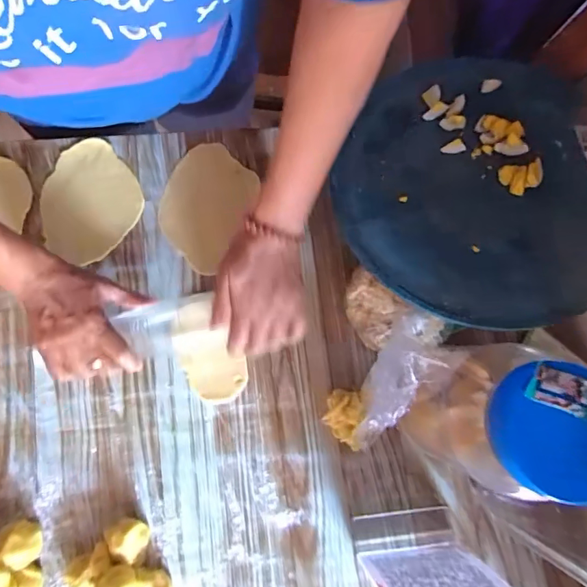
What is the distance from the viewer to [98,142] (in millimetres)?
516

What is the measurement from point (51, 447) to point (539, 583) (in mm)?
526

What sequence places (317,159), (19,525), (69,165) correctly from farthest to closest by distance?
(69,165), (19,525), (317,159)

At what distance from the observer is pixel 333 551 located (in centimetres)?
50.2

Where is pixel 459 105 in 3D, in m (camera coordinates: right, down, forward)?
(0.181, -0.210, 0.515)

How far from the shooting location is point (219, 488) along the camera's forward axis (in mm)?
496

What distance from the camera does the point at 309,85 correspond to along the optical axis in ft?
1.16

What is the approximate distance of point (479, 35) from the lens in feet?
2.59

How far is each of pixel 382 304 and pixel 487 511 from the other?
0.25 m

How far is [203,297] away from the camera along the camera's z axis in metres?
0.52

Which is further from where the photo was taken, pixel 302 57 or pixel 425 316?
pixel 425 316

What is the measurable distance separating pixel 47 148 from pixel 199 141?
18.4 cm

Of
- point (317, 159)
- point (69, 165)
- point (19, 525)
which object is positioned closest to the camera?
point (317, 159)

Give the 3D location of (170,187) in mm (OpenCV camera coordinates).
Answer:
(-149, -129, 525)

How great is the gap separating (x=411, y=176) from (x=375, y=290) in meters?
0.13

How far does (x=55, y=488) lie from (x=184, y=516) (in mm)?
141

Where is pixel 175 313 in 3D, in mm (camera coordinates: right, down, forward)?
(-137, 21, 513)

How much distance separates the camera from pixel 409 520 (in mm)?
516

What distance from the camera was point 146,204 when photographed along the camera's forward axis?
51.9 cm

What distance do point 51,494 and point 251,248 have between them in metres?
0.34

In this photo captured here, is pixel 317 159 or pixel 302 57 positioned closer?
pixel 302 57

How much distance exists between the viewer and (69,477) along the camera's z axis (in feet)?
1.56
